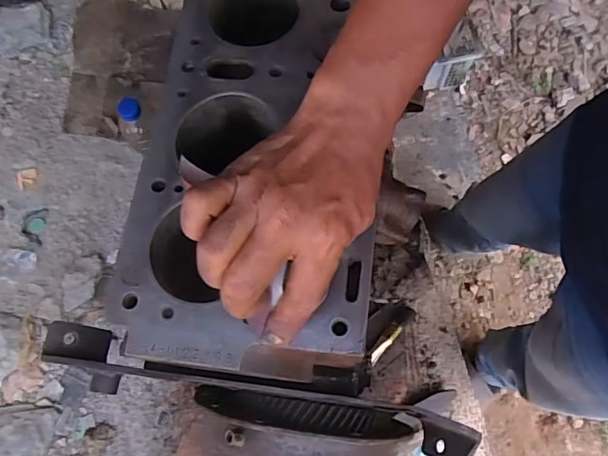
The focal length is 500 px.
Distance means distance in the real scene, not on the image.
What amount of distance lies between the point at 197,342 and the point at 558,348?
52.9cm

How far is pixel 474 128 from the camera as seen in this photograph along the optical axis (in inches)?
62.57

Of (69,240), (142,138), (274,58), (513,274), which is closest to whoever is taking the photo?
(274,58)

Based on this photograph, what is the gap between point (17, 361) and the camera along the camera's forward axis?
84.8cm

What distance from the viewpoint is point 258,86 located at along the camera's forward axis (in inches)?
15.28

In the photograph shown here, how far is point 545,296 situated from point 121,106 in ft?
3.870

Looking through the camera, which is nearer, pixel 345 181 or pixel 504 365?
pixel 345 181

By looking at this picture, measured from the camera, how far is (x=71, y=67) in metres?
0.969

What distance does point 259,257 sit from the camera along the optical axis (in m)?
0.264

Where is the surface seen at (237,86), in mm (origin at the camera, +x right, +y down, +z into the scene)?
(-53, -112, 390)

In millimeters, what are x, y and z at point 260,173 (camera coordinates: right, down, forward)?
(-25, -31, 283)

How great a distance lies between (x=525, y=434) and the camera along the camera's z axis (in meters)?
1.199

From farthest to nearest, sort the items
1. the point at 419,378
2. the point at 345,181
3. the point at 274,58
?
1. the point at 419,378
2. the point at 274,58
3. the point at 345,181

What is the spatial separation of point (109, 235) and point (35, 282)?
151 millimetres

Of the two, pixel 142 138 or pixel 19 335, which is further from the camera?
pixel 19 335

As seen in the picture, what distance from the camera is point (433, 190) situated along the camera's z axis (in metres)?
1.413

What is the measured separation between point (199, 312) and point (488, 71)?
1.638 metres

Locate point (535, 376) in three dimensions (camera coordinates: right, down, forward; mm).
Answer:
(362, 232, 775)

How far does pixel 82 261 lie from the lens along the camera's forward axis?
2.931ft

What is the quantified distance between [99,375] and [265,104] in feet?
1.219

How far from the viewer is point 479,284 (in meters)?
1.356

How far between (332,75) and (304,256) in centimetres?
11.0

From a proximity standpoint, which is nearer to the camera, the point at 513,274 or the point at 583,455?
the point at 583,455
